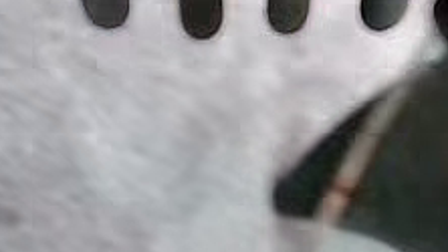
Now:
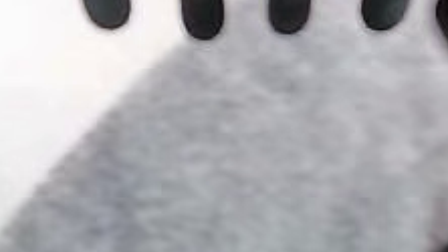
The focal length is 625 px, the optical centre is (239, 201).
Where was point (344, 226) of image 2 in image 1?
[195, 134]
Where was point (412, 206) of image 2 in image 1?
[266, 128]
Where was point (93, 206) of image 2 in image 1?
out of view
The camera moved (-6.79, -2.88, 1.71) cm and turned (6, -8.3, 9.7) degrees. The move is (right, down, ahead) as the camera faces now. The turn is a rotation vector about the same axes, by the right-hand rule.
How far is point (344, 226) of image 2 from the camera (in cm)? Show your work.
Match in image 1: (195, 134)
Lens distortion: small
Without the rotation = (195, 134) rotated by (-6, 8.3, -9.7) degrees = (280, 200)
Parallax in x = 280 - 344 = -64 px
Pixels from centre = 280 - 239 = 41 px
Depth = (focal length * move right - pixels from centre * move ahead) / parallax = (625 * (-6.79) - 41 * 1.71) / (-64) = (-4243.75 - 70.11) / (-64) = -4313.86 / (-64) = 67.4 cm
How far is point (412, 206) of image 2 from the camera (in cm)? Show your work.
Match in image 1: (266, 128)
Lens distortion: small
Without the rotation = (266, 128) rotated by (-6, 8.3, -9.7) degrees = (350, 182)
Parallax in x = 350 - 412 = -62 px
Pixels from centre = 350 - 239 = 111 px
Depth = (focal length * move right - pixels from centre * move ahead) / parallax = (625 * (-6.79) - 111 * 1.71) / (-62) = (-4243.75 - 189.81) / (-62) = -4433.56 / (-62) = 71.5 cm
